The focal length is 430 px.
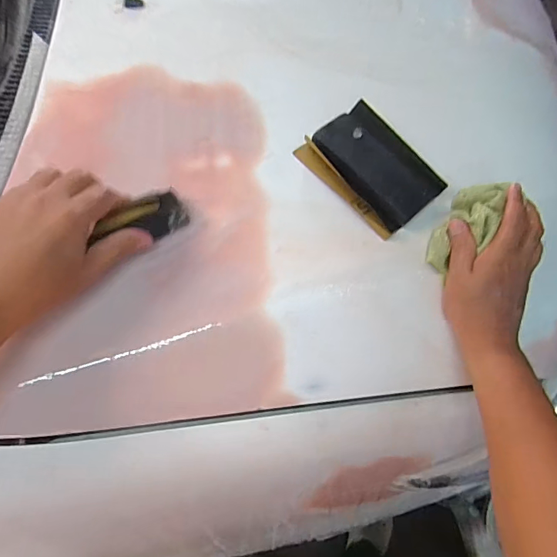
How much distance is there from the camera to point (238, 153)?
1.505ft

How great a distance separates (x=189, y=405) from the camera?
15.21 inches

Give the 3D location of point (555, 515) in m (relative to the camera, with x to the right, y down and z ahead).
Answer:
(0.203, 0.174, 0.315)

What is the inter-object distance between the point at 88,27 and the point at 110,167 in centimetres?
20.3

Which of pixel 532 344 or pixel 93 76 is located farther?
pixel 532 344

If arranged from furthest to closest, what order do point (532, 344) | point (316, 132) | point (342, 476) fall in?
point (532, 344) → point (316, 132) → point (342, 476)

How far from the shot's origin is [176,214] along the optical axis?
0.401m

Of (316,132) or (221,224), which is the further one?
(316,132)

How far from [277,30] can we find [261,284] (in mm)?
347

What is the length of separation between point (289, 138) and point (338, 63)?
5.53 inches

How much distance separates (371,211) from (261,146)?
0.139m

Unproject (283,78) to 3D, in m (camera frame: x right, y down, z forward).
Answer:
(0.006, -0.237, 0.510)

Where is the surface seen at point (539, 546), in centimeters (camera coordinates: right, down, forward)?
(19.0, 19.5, 31.3)

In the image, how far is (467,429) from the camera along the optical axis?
1.481 feet

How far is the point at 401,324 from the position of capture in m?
0.419

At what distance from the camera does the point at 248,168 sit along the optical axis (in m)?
0.453

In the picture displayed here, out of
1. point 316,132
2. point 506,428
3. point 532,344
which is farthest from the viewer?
point 532,344

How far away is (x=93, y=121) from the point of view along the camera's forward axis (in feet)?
1.460

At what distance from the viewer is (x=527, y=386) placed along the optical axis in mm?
382

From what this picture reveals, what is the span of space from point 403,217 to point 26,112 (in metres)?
0.410

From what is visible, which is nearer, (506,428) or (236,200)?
(506,428)

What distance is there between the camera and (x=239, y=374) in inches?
15.33

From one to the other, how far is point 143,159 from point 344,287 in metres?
0.240
